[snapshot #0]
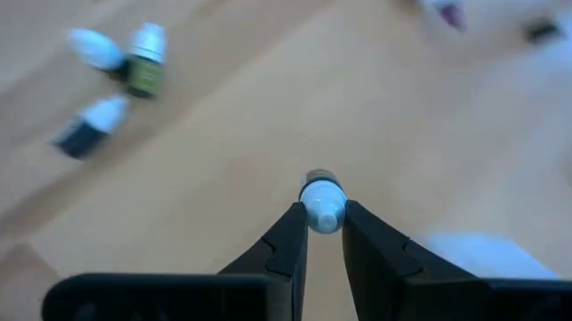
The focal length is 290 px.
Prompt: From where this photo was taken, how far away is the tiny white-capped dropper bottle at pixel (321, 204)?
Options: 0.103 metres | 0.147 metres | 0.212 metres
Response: 0.103 metres

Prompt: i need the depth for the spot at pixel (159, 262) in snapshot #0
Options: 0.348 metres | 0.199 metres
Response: 0.199 metres

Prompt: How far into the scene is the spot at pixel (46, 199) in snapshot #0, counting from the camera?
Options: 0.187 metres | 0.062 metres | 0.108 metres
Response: 0.187 metres

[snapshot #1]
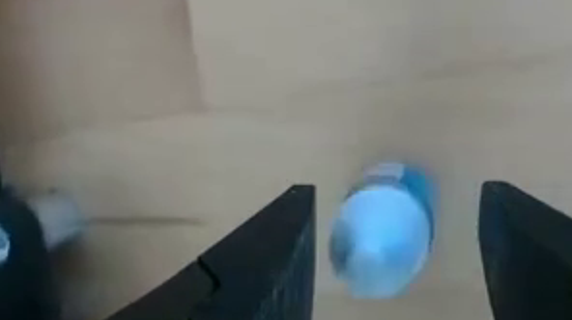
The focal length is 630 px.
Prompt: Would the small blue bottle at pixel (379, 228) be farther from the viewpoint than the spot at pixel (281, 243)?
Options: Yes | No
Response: Yes

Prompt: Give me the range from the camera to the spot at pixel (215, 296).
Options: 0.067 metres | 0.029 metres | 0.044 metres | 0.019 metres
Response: 0.067 metres

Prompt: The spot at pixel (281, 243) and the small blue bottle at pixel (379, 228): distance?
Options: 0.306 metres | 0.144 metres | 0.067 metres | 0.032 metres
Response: 0.032 metres

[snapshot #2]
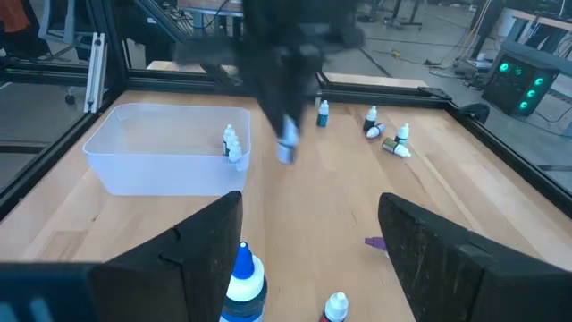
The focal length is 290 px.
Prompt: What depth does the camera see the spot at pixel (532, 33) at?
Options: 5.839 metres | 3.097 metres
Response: 3.097 metres

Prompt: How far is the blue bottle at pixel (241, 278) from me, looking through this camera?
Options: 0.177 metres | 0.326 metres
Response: 0.177 metres

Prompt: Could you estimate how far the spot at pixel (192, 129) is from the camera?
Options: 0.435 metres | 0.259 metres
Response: 0.435 metres

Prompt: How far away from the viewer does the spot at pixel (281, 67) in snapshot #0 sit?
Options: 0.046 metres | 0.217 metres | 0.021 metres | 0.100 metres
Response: 0.217 metres

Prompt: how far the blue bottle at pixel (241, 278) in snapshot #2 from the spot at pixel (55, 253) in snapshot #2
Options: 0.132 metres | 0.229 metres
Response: 0.229 metres

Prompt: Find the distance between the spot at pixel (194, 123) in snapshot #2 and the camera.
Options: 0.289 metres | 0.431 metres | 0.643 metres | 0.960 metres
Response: 0.431 metres

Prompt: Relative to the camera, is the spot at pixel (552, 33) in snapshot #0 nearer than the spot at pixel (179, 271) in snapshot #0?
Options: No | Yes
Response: No

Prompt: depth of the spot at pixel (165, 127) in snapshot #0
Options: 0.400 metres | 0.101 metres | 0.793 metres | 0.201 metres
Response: 0.201 metres

